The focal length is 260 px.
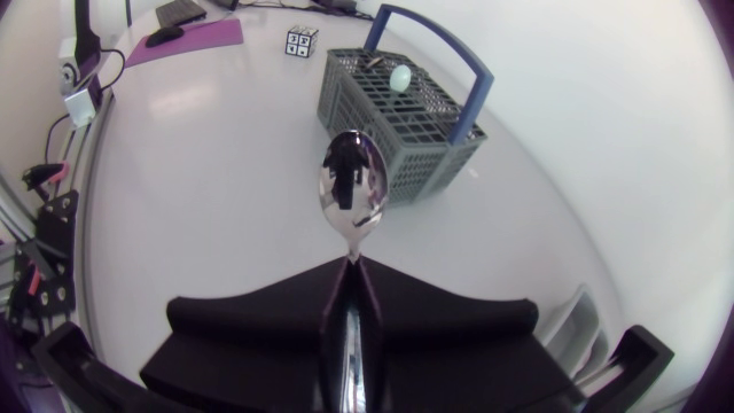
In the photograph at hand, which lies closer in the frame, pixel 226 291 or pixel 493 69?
pixel 226 291

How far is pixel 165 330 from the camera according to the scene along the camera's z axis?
18.4cm

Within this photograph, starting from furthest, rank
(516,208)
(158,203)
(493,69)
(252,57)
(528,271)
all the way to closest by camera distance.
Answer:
(493,69) > (252,57) > (516,208) > (528,271) > (158,203)

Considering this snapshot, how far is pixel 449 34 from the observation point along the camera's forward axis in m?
0.23

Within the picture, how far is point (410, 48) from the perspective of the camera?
0.78 m

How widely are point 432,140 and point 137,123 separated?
47.1cm

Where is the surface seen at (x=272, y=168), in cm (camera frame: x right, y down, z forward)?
(-11.4, -3.4, 34.0)

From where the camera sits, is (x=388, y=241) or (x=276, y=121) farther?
(x=276, y=121)

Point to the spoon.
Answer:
[353, 189]

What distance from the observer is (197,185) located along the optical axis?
0.29 metres

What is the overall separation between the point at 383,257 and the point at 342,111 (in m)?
0.20

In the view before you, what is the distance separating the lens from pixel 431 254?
32.1 cm

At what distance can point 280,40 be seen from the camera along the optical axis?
59.8 centimetres

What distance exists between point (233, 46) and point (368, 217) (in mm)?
663

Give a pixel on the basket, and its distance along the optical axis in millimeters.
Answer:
(401, 127), 267 millimeters

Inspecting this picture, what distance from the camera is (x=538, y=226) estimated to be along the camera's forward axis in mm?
412

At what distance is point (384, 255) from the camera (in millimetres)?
306

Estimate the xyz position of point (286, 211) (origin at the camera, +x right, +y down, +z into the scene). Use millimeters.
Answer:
(-85, 22, 307)

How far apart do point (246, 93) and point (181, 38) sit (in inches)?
16.08
